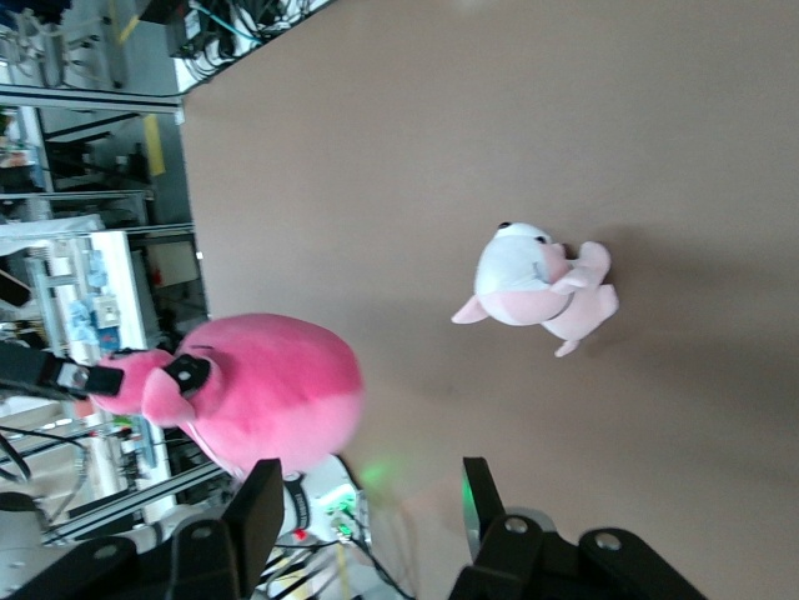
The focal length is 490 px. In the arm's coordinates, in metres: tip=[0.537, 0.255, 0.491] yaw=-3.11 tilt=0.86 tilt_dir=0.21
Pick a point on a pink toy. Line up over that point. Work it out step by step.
Pink toy: pixel (528, 284)
Going straight down, the gripper lands at: (755, 275)
Error right in the image: about -0.159 m
Error up in the image: about -0.008 m
Image right, in the arm's axes = (cos(yaw), sin(yaw)) = (cos(-3.11), sin(-3.11)) = (-1.000, -0.032)
Image up, in the arm's axes = (-sin(yaw), cos(yaw)) = (0.032, -1.000)
Move = error right * image right + error up * image up = -0.159 * (-1.000, -0.032) + (-0.008) * (0.032, -1.000) = (0.159, 0.013) m
Target = tip + move = (0.537, 0.255) + (0.159, 0.013) = (0.696, 0.268) m
Distance to move = sqrt(0.159^2 + 0.013^2) = 0.160 m
Lined up before the move (within 0.02 m)? 0.160 >= 0.02, so no
